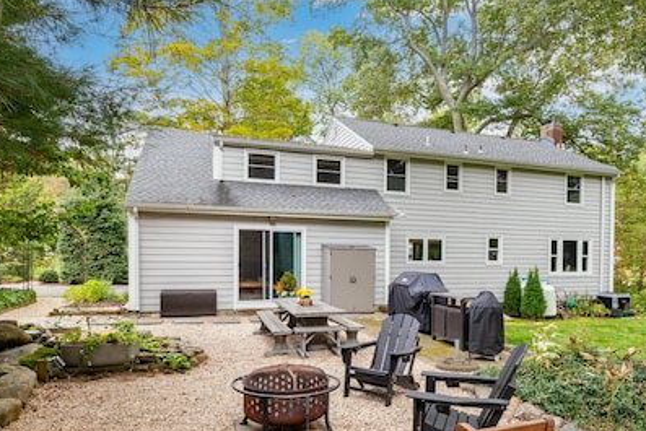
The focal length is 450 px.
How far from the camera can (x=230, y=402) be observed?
4915mm

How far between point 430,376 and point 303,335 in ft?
12.7

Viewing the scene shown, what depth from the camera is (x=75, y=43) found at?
3486mm

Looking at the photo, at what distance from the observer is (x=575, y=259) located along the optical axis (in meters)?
15.3

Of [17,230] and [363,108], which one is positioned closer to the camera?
[17,230]

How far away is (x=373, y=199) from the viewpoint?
12.8 meters

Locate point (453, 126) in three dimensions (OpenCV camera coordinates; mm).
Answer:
(6453, -4335, 21813)

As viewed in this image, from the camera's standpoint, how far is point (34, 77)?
115 inches

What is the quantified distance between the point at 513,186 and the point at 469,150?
192 cm

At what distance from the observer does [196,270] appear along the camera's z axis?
436 inches

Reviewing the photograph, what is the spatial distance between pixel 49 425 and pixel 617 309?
13834 millimetres

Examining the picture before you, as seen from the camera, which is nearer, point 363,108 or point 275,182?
point 275,182

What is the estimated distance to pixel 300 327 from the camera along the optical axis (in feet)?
25.6

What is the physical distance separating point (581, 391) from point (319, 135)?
20495 mm

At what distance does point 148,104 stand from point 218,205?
264 inches

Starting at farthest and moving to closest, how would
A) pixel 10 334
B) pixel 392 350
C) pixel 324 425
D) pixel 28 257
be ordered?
pixel 28 257, pixel 10 334, pixel 392 350, pixel 324 425

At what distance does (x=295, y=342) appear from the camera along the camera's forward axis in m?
7.69

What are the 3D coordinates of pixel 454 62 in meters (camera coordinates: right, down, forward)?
(6.15, -6.99, 20.66)

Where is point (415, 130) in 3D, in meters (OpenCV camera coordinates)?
(3.36, -2.97, 15.96)

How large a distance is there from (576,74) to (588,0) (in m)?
8.60

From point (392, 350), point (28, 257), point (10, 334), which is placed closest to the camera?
point (392, 350)

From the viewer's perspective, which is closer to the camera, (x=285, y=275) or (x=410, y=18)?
(x=285, y=275)

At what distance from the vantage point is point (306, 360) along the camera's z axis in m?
6.77
